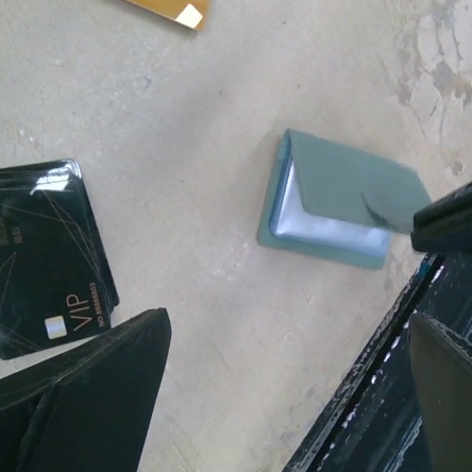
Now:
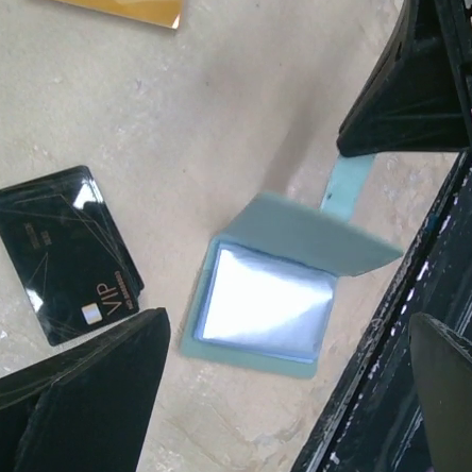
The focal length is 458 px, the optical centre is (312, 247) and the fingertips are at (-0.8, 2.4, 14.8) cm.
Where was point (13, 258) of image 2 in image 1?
out of view
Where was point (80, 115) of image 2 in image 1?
[77, 104]
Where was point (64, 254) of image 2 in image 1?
[34, 256]
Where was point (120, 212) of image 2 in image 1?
[105, 216]
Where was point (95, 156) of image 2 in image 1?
[87, 152]
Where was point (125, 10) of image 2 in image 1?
[147, 1]
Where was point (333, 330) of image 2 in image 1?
[312, 371]
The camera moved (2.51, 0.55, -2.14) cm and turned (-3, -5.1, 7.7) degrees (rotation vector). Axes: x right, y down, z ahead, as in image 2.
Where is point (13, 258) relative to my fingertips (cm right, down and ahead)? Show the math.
In image 1: out of view, so can't triangulate
Depth by eye ≈ 25.7 cm
Right of the camera ≈ -17.0 cm
Down from the camera ≈ 0.7 cm
From the fingertips = (right, down, depth) - fingertips = (-17.0, 0.7, 25.7) - (-0.8, 2.4, 14.8) = (-16.2, -1.7, 10.9) cm
Between the fingers? no
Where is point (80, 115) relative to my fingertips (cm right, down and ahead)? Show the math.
In image 1: (77, 104)
Lens distortion: small
Corrected for the turn = (77, 104) rotated by (3, 5.1, -7.7) degrees = (105, 113)
Parallax in x = 105 - 80 = 25 px
Pixels from centre = 105 - 312 = -207 px
Depth = (focal length * move right - pixels from centre * move ahead) / parallax = (458 * 2.51 - (-207) * (-2.14)) / 25 = (1149.58 - 442.98) / 25 = 706.6 / 25 = 28.3 cm
Right of the camera ≈ -14.5 cm
Down from the camera ≈ -8.2 cm
From the fingertips = (right, down, depth) - fingertips = (-14.5, -8.2, 28.3) - (-0.8, 2.4, 14.8) = (-13.7, -10.6, 13.5) cm
Between the fingers? no
